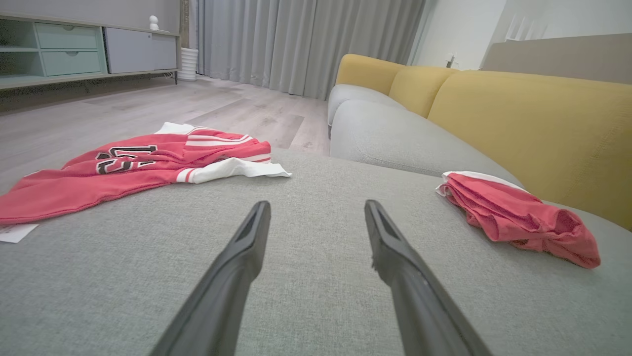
[request] Estimate the distance from the camera to point (226, 40).
[reply] 3375 millimetres from the camera.
[request] Find the depth of point (473, 175).
[reply] The camera is 383 millimetres from point (473, 175).
[request] From where the camera stands, is point (256, 290) or point (490, 200) closer?
[reply] The nearer one is point (256, 290).
[request] What's the camera depth reading for point (174, 172)?
[reply] Roughly 294 millimetres.
[request] If you measured straight from point (174, 172) to point (526, 161) with a ruler, what would you get?
[reply] My estimate is 1013 millimetres.
[request] Taking point (526, 161) as the closer one, how much farther is point (419, 28)?
[reply] Just about 2338 millimetres.
[request] Calculate the distance from point (490, 200) to point (419, 28).
[reply] About 3718 millimetres, straight-line.
